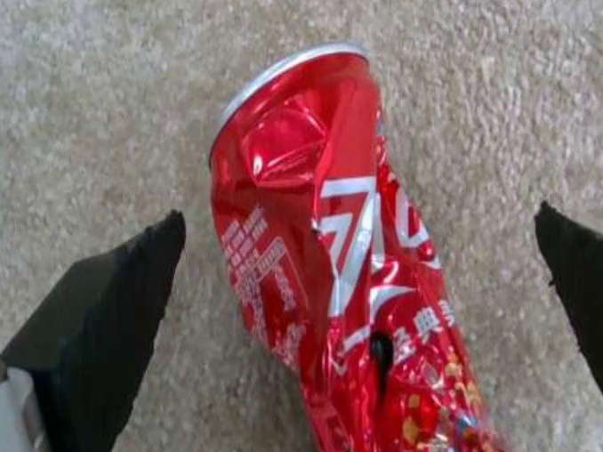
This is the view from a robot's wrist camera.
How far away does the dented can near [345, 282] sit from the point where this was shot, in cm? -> 10.5 centimetres
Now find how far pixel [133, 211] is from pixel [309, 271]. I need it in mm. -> 83 millimetres
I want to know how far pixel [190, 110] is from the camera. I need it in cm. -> 16.9 centimetres
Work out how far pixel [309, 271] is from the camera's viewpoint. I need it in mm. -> 104 millimetres
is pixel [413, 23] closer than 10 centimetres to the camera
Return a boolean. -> false
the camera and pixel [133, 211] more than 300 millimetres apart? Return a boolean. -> false
